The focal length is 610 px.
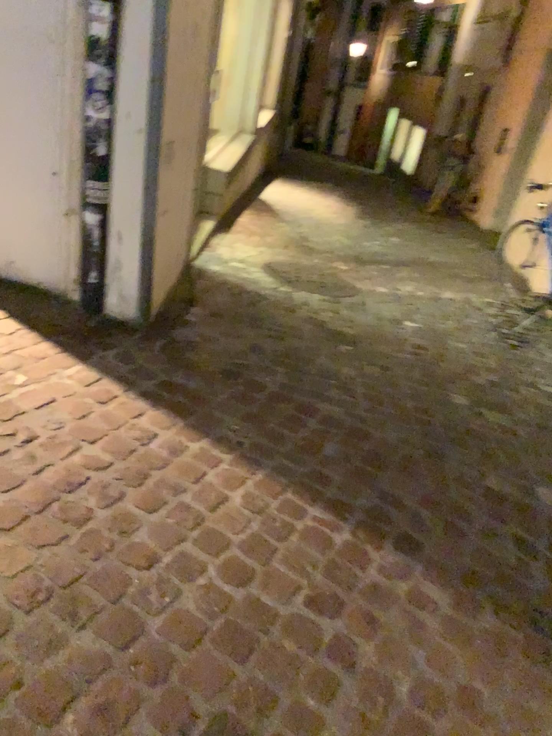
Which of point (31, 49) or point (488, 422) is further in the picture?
point (488, 422)

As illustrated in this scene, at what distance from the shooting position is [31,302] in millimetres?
2629

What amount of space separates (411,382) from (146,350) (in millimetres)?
1219

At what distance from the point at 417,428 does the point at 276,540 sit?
3.11 ft

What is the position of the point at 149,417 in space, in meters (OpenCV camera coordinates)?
(-0.43, 0.19, 2.08)

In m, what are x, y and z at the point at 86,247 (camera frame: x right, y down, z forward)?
(-0.80, -0.48, 2.59)

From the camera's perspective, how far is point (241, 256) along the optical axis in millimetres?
4289

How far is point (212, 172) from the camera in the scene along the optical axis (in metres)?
4.71

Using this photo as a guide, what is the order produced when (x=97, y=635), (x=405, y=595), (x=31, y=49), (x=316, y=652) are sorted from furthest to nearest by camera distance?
(x=31, y=49) > (x=405, y=595) > (x=316, y=652) > (x=97, y=635)

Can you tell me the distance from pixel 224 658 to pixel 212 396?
109cm

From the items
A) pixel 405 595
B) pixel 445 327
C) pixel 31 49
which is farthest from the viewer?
pixel 445 327

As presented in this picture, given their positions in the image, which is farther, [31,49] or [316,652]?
[31,49]

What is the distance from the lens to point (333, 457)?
2111 mm

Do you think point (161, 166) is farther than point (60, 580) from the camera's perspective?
Yes

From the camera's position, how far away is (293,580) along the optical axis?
1590 millimetres

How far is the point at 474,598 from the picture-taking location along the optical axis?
5.49ft

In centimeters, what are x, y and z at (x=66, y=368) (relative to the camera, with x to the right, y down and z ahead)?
(-77, 3, 224)

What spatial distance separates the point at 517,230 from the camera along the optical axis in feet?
14.6

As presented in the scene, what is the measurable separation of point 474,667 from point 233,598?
2.00 feet

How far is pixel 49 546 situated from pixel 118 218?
1429mm

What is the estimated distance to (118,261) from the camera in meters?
2.56

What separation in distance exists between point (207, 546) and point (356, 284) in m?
2.93

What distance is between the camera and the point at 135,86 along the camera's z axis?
225 centimetres
